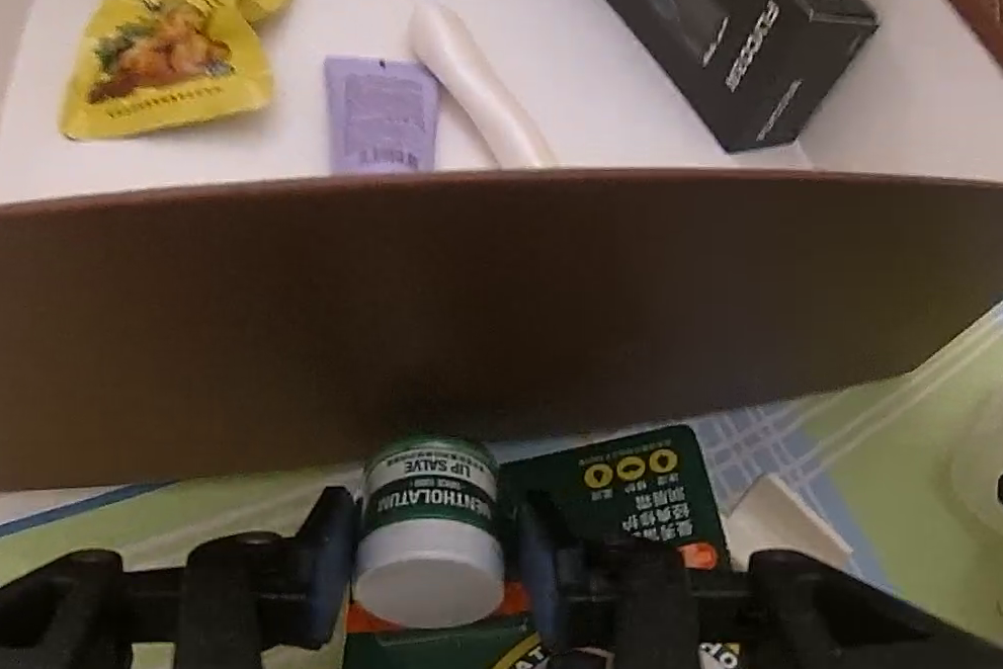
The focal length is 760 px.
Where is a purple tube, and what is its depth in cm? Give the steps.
Position in the image: (380, 104)
Opposite edges: (329, 115), (437, 115)
Apparent size = 437 - 329 = 108 px
Actual size: about 3.8 cm
Distance from the camera = focal length * actual size / apparent size = 760 * 3.8 / 108 = 26.7 cm
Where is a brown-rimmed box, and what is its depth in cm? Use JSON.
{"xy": [53, 310], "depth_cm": 11.2}
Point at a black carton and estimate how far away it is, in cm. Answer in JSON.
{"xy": [745, 17], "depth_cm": 25.9}
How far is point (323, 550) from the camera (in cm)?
11.2
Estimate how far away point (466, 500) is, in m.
0.142
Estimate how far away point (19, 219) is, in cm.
9.2
